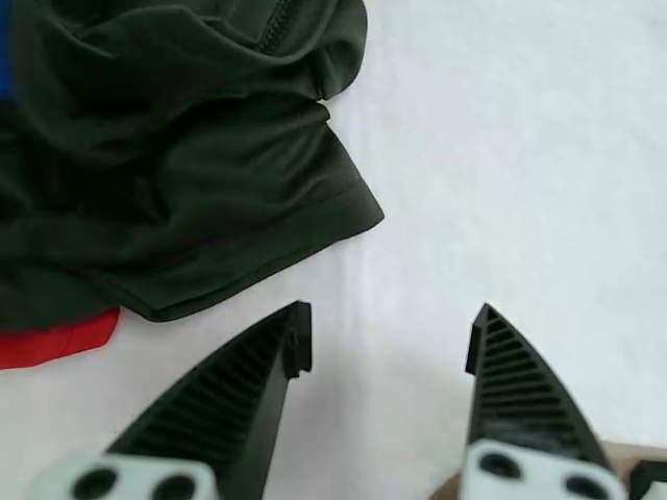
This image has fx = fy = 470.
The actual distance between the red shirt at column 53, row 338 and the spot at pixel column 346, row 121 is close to 0.161 m.
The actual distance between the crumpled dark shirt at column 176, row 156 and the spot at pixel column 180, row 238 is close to 0.030 m.
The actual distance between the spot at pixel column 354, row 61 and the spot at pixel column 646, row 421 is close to 0.175 m.
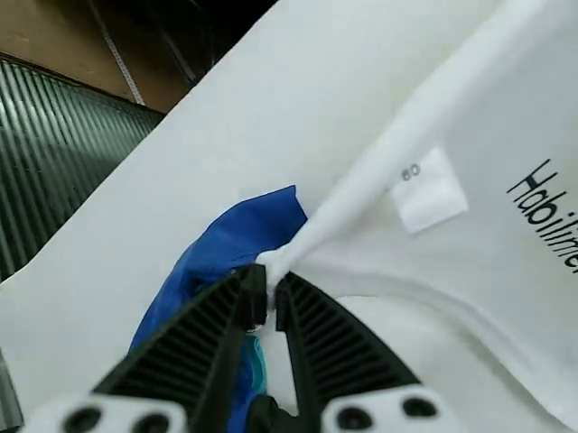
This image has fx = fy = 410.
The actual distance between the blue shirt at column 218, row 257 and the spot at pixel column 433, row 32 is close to 0.237 m.
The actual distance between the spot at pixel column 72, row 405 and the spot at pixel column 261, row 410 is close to 0.254 m.
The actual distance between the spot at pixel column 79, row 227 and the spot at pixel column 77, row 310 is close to 0.095 m.
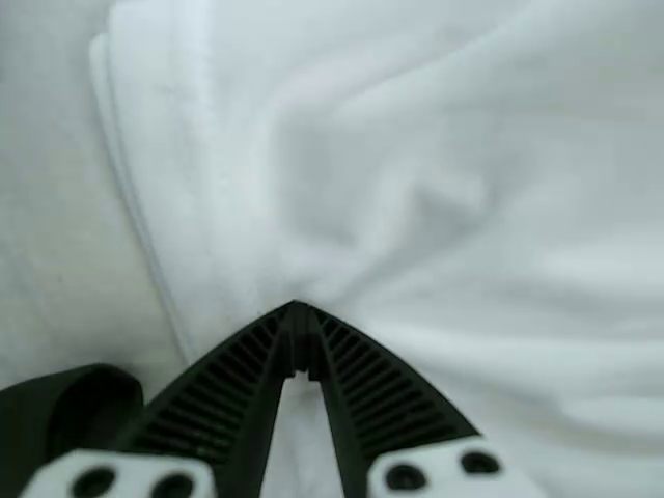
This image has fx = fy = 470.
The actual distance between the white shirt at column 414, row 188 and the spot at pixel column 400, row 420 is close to 0.054 m.
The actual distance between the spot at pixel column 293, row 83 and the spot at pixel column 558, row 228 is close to 0.079 m.
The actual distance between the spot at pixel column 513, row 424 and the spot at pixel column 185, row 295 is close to 0.102 m.
